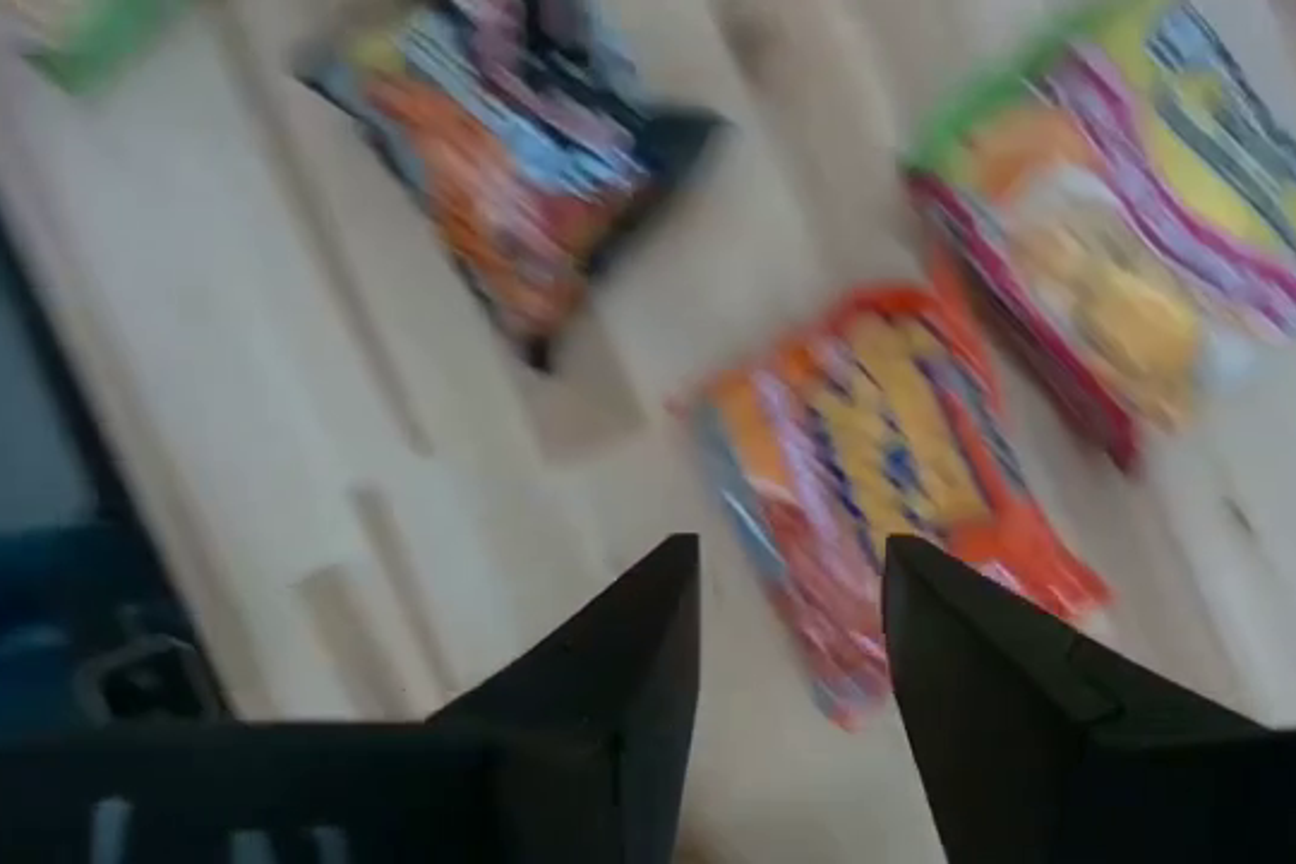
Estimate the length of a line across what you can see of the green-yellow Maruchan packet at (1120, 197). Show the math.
Real size ≈ 12.4 cm
Endpoints: (1014, 61), (1249, 364)
Size in pixels = √((1249 - 1014)² + (364 - 61)²) = 383 px
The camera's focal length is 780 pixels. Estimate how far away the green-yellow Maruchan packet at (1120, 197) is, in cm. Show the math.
Depth = focal length · real size / size in pixels = 780 · 12.4 / 383 = 25.3 cm
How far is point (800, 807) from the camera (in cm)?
31.7
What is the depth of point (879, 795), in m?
0.311
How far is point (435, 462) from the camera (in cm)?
33.0
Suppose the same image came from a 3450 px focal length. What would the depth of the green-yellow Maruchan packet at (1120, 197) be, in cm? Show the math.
Depth = focal length · real size / size in pixels = 3450 · 12.4 / 383 = 111.7 cm
